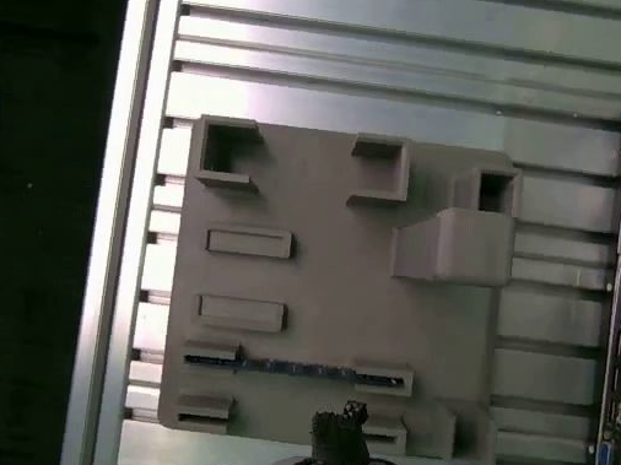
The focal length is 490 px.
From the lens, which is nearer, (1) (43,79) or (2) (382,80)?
(2) (382,80)

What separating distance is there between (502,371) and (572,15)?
0.829 ft

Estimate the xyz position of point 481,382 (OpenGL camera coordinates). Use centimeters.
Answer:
(11.4, -10.0, -32.2)

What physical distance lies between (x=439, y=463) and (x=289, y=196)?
20.5 centimetres

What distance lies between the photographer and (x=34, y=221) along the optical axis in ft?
3.704

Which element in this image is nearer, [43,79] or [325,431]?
[325,431]

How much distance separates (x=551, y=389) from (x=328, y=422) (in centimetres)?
23.2

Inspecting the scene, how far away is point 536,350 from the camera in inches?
13.04

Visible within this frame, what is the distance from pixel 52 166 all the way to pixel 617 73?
114.9 centimetres

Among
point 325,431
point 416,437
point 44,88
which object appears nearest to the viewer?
point 325,431

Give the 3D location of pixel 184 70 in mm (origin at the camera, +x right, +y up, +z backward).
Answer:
(-87, 113, -339)

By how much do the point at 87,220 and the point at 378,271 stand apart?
986 millimetres

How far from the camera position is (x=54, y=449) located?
1.092 m

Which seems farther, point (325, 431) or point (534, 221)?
point (534, 221)

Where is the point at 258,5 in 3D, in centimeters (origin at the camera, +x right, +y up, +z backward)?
(-3.6, 15.7, -33.9)

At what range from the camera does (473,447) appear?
289mm

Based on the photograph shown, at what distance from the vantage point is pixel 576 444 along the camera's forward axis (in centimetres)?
32.6

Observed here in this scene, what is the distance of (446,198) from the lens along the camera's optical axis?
32.7 centimetres

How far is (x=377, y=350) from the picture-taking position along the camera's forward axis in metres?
0.320

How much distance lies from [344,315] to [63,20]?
1.190 meters

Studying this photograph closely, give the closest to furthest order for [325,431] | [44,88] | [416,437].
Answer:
[325,431]
[416,437]
[44,88]

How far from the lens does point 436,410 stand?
30.7cm

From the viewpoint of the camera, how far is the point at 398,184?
0.953 feet
